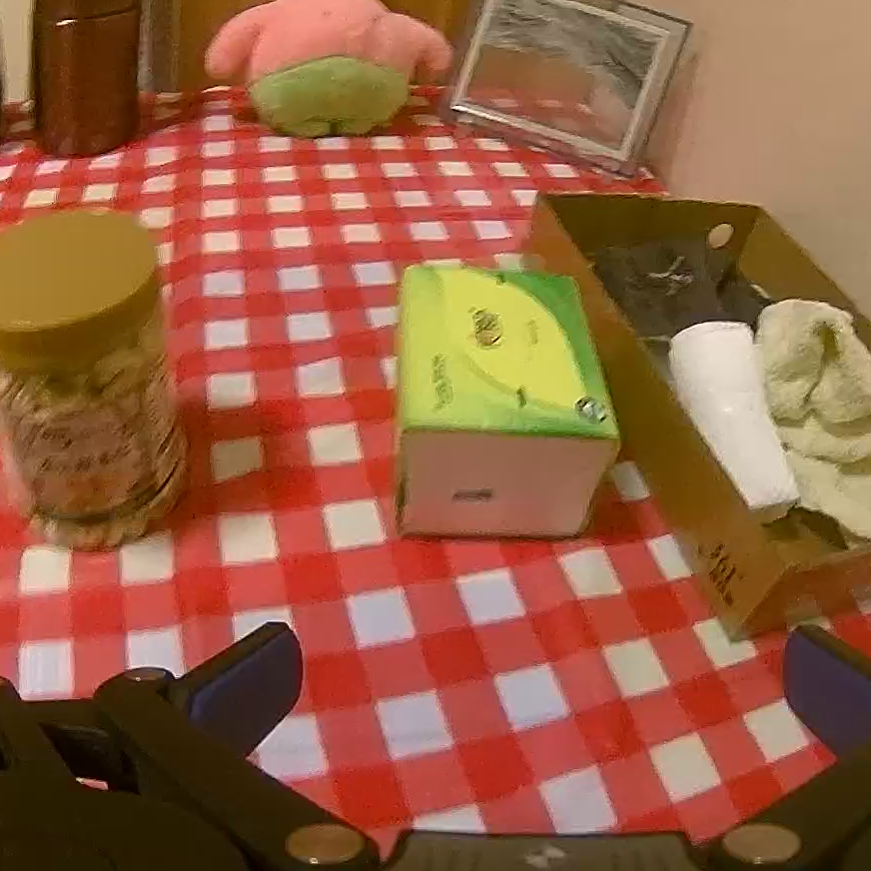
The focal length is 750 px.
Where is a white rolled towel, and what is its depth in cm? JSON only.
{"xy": [731, 410], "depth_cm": 41.4}
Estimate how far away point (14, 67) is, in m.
0.871
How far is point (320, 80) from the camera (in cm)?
59.9
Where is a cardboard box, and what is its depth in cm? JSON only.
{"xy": [854, 572], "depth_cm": 36.1}
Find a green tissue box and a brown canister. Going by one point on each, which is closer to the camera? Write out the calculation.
Green tissue box: pixel (499, 393), depth ≈ 33.4 cm
Brown canister: pixel (90, 48), depth ≈ 50.0 cm
Comparison: 33.4 < 50.0
Answer: green tissue box
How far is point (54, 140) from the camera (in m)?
0.544
